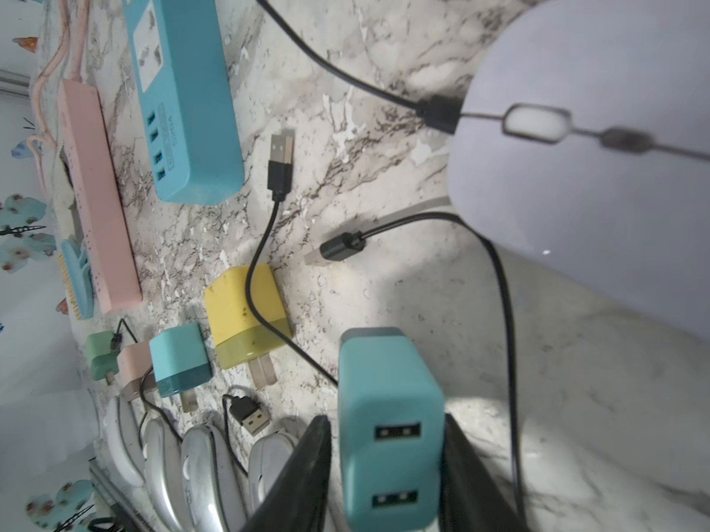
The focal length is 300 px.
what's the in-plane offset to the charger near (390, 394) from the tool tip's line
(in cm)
right by 0.4 centimeters and up by 2.8 centimeters
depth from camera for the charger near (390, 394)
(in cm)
7.3 centimeters
